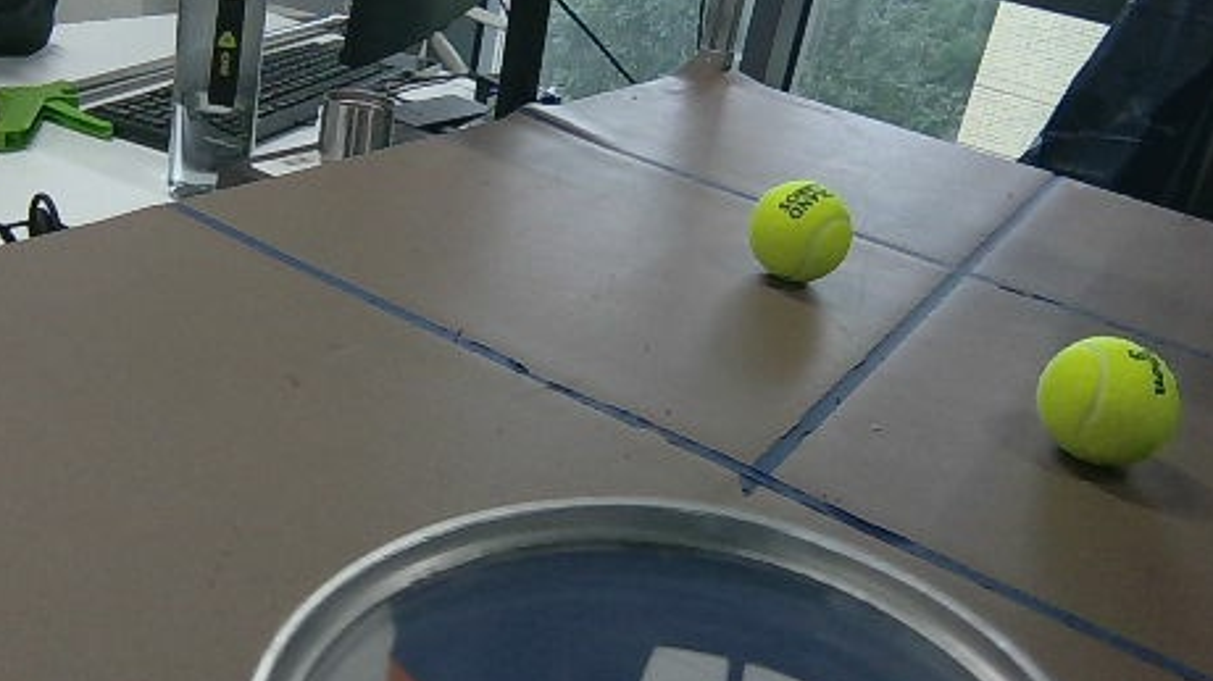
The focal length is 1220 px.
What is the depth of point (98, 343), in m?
0.583
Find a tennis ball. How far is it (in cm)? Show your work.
Location: (1106, 393)
Edge pixels: (1109, 337), (1109, 464)
Apparent size = 464 − 337 = 127 px
True size ≈ 6.5 cm
Distance from the camera = focal length × true size / apparent size = 1220 × 6.5 / 127 = 62.4 cm
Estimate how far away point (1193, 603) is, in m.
0.542
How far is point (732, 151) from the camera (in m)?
1.097
